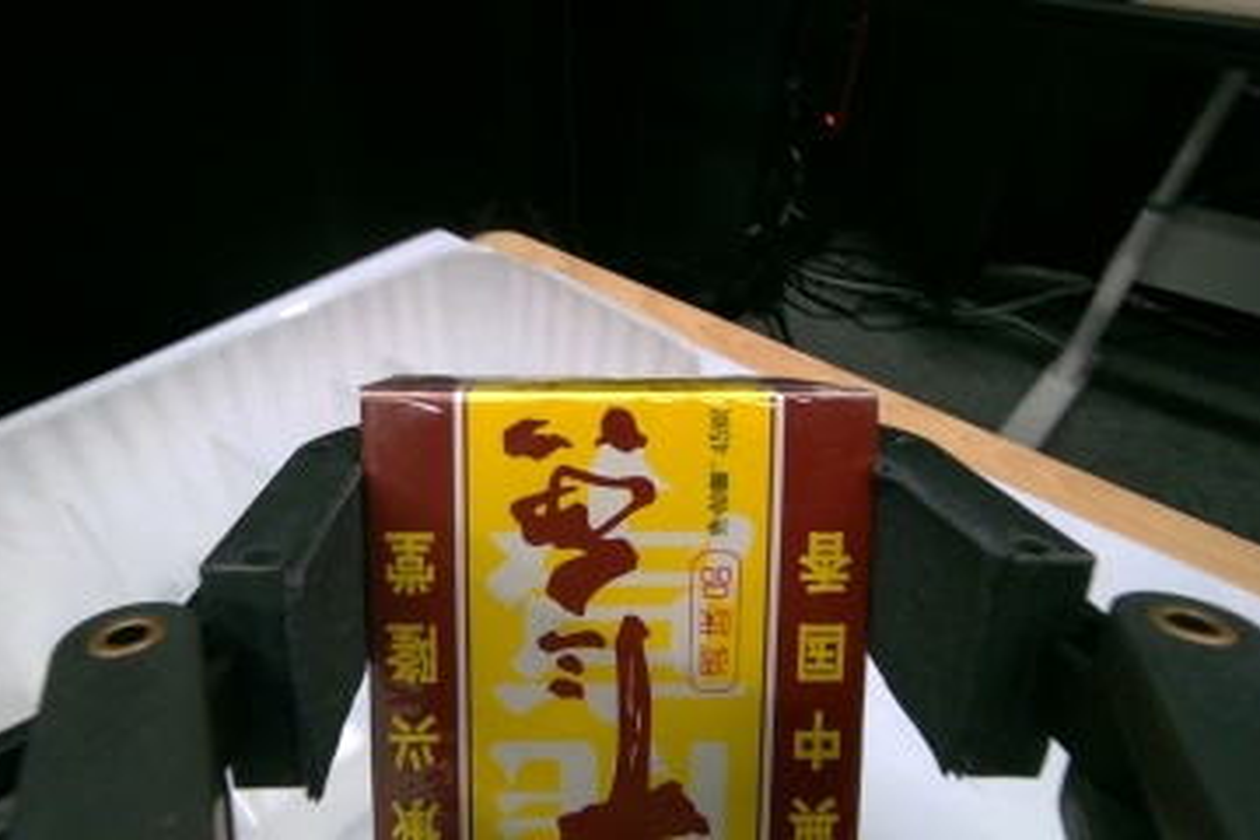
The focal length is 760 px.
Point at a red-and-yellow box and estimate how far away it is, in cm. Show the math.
Pixel: (621, 519)
Edge pixels: (372, 609), (866, 609)
Apparent size = 866 - 372 = 494 px
Actual size ≈ 5.5 cm
Depth = focal length · actual size / apparent size = 760 · 5.5 / 494 = 8.5 cm
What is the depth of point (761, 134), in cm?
138.6
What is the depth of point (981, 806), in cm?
24.3
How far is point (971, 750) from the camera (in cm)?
7.0
